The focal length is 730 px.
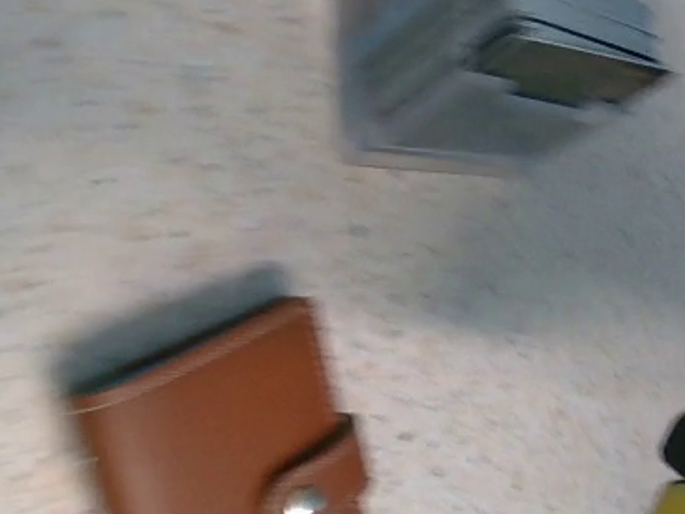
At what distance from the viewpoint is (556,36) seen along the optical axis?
0.689 ft

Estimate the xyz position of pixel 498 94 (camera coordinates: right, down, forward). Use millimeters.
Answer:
(46, -48, 225)

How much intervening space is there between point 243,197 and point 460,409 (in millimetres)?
125

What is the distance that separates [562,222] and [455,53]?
14.2 centimetres

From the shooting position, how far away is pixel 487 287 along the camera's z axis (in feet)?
0.945

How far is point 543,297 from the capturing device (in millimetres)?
317

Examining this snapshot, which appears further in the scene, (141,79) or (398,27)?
(398,27)

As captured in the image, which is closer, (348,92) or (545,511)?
(348,92)

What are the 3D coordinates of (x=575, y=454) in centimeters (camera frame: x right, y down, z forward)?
(10.7, 9.1, 33.6)

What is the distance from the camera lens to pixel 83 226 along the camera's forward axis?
0.566ft

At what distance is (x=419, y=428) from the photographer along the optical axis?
0.850ft

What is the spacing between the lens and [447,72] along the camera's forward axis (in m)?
0.211

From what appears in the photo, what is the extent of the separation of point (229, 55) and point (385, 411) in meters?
0.124

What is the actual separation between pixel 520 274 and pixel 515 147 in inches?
2.28

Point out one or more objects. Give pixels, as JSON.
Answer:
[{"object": "clear tray box", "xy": [350, 49]}]

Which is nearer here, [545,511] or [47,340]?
[47,340]

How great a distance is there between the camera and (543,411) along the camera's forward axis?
317 mm

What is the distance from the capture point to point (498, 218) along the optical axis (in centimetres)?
29.4
